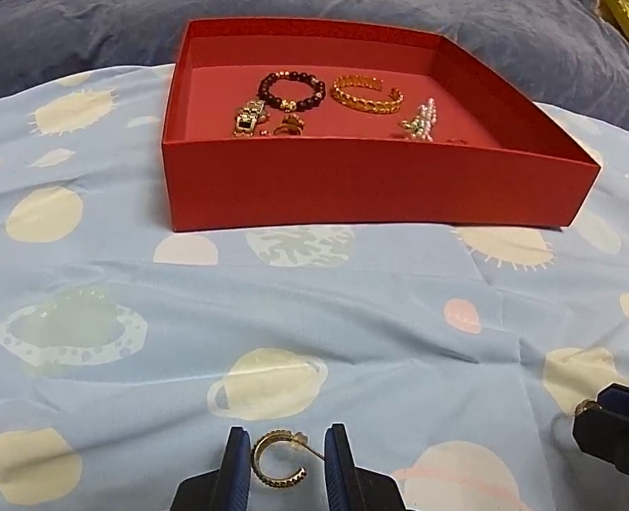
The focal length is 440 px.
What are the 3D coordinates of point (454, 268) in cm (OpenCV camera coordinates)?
(6.9, 0.5, 21.1)

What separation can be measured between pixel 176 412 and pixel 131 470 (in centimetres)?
2.6

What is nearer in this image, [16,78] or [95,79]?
[95,79]

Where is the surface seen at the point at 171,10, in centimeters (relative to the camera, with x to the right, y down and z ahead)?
(-24.4, -45.4, 67.8)

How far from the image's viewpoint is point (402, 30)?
38.0cm

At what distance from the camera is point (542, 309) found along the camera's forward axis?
0.200m

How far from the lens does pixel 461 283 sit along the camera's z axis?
0.202m

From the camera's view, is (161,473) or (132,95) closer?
(161,473)

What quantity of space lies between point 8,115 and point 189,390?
308 mm

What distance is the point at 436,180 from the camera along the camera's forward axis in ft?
0.695

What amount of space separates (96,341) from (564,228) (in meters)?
0.277

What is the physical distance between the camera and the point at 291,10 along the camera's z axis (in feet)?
2.371

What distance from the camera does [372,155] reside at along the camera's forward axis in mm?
196

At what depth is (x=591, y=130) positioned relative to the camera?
42.9 cm

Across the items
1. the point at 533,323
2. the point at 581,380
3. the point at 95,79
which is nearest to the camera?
the point at 581,380

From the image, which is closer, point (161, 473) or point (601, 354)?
point (161, 473)

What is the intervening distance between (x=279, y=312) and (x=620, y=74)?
4.048 feet

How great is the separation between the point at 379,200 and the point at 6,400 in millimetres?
187

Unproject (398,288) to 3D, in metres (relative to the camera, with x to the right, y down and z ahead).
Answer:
(0.037, 0.014, 0.191)

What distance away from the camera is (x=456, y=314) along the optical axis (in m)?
0.185

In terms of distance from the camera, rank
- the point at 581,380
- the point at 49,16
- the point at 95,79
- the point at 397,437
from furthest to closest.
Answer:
the point at 49,16
the point at 95,79
the point at 581,380
the point at 397,437

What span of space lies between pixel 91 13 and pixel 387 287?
79.7 cm

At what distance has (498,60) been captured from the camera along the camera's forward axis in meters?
0.823
